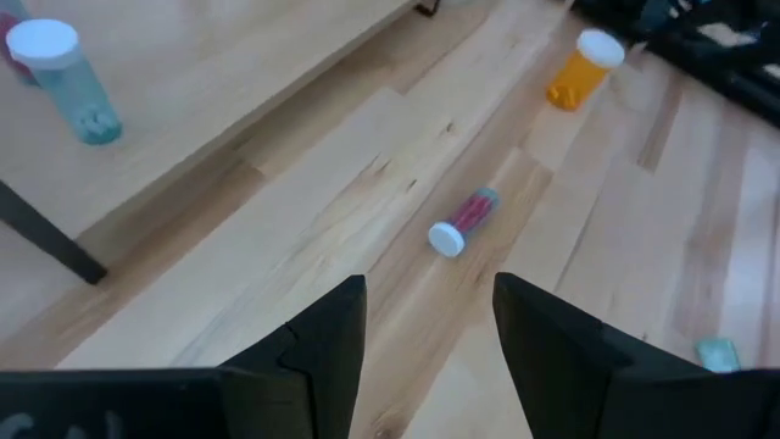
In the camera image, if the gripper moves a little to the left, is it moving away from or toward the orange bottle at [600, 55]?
away from
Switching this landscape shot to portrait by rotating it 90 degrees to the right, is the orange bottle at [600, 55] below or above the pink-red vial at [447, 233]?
below
